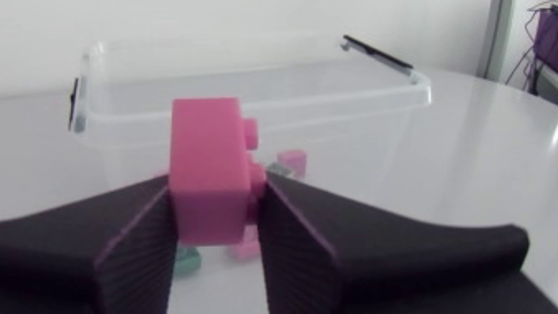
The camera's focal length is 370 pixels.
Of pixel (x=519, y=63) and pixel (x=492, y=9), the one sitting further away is pixel (x=519, y=63).
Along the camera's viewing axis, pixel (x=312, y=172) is 29.6cm out.
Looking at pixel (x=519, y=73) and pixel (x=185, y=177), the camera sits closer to pixel (x=185, y=177).
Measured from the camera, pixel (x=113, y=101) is 35.9cm away.
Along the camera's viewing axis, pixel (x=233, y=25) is 73.6cm out.
